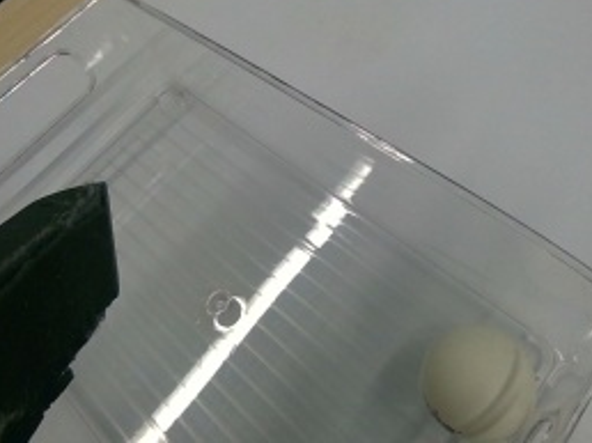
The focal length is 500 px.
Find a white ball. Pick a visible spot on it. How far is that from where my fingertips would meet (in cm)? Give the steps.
Where the fingertips would meet: pixel (356, 200), depth ≈ 11.4 cm
White ball: pixel (478, 375), depth ≈ 17.0 cm
Ahead = object depth - fingertip depth = 17.0 - 11.4 = 5.6 cm
Right of the fingertips ≈ 4.7 cm
Down from the fingertips ≈ 6.4 cm
Straight-line distance = √(ahead² + right² + down²) = √(5.6² + 4.7² + 6.4²) = 9.7 cm
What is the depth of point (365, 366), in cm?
21.8
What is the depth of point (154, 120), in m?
0.302
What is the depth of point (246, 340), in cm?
23.2
